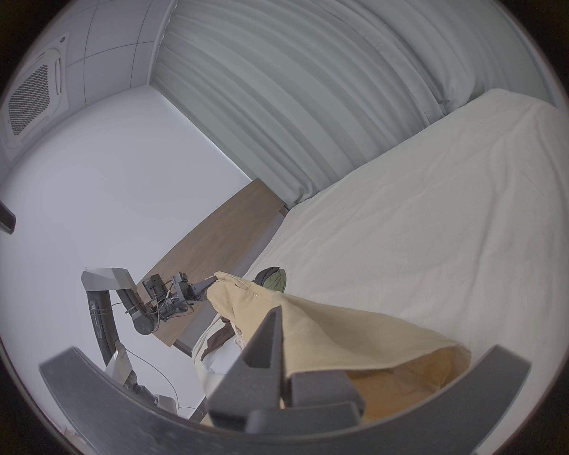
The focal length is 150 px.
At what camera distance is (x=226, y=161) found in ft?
4.75

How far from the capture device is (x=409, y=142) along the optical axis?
0.65 m

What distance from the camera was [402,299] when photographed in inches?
8.73

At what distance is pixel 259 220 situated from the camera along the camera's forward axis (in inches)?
52.46

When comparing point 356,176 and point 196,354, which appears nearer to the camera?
point 196,354

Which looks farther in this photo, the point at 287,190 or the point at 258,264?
the point at 287,190

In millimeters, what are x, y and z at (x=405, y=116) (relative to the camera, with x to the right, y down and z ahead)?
(768, -700, 671)

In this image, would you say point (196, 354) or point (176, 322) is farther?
point (176, 322)

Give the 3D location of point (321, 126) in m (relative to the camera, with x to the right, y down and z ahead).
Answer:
(0.264, -0.726, 0.963)

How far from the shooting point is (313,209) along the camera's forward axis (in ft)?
3.37

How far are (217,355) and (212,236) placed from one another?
0.79 metres

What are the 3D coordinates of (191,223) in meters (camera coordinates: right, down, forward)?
(-0.703, -0.035, 1.063)

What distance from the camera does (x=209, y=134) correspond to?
1.33m

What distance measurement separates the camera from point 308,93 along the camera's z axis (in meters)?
0.83

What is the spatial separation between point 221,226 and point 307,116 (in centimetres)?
102.7

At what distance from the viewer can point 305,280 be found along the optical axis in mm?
504

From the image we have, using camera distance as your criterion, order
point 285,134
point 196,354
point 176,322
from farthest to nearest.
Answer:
point 285,134 → point 176,322 → point 196,354

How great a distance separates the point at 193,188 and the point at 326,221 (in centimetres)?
110.3

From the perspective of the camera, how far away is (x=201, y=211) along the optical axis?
1141 mm

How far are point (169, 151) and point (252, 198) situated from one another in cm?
91.4

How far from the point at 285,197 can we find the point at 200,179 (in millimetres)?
800

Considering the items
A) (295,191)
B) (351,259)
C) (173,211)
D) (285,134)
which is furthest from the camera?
(295,191)

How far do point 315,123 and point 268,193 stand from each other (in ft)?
2.53
